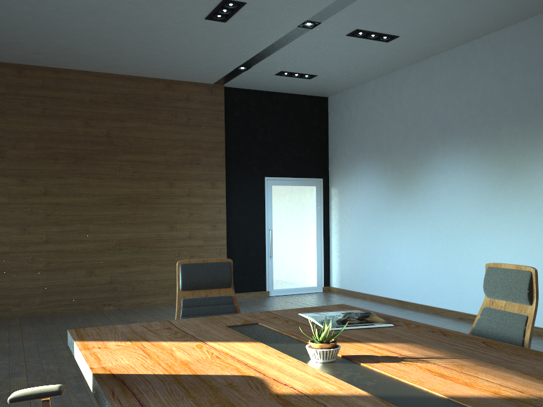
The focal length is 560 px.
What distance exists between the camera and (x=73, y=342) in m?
2.83

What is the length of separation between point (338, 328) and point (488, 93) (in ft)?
17.3

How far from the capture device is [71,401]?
14.2 feet

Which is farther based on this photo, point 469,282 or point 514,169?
point 469,282

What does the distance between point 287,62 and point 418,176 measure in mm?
2581

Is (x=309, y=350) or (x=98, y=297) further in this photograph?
(x=98, y=297)

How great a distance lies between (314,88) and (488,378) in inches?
337

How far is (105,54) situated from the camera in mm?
8019

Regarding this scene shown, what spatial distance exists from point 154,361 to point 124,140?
23.5ft

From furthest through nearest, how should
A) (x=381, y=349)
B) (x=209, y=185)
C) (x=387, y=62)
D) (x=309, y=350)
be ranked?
(x=209, y=185)
(x=387, y=62)
(x=381, y=349)
(x=309, y=350)

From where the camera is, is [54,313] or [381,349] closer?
[381,349]

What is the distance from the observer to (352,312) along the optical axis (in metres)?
3.40

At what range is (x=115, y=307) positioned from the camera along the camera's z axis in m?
8.87

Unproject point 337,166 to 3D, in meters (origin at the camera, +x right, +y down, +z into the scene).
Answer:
(1.22, -0.69, 10.48)

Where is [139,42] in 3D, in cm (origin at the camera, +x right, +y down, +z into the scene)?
(-171, -208, 749)

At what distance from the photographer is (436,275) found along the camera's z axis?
7960 millimetres

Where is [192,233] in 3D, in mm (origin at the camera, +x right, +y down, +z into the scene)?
(-1332, 503, 9463)

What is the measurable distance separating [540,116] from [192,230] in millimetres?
5574

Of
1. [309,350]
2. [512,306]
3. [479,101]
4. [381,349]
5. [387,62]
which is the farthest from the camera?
[387,62]

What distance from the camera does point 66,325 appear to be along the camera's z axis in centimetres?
758

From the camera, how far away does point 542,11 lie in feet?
20.9

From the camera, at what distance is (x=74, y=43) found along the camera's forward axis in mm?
7547

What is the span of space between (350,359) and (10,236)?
7.29 meters
